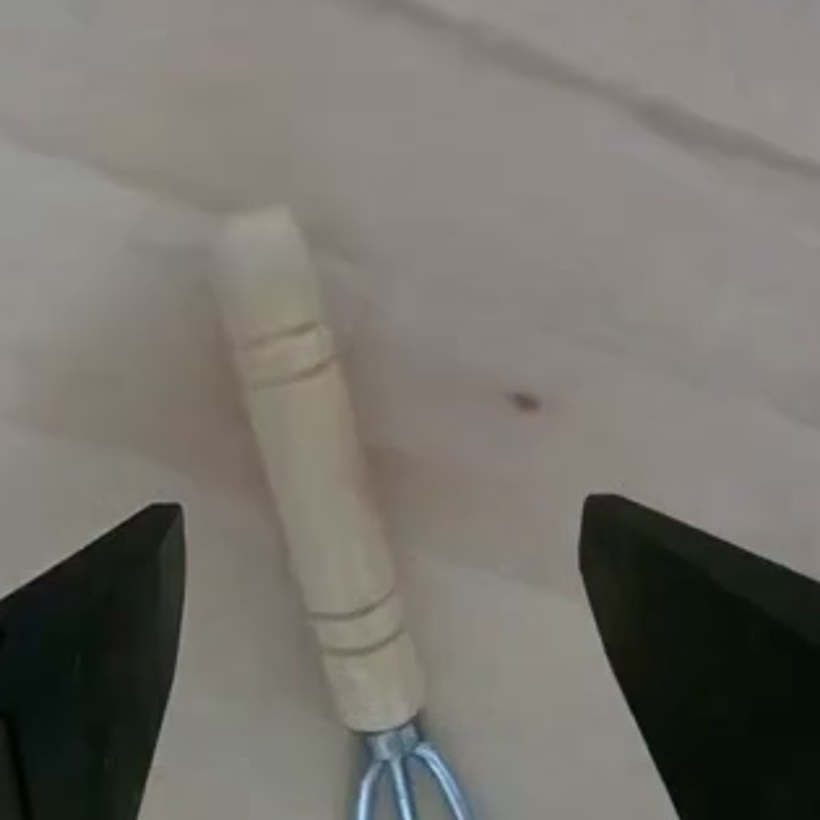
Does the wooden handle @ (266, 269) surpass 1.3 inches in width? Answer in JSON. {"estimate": false}
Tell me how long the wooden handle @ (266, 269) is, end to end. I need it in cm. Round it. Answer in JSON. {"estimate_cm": 10}
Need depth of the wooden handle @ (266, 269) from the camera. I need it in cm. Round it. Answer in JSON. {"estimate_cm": 15}
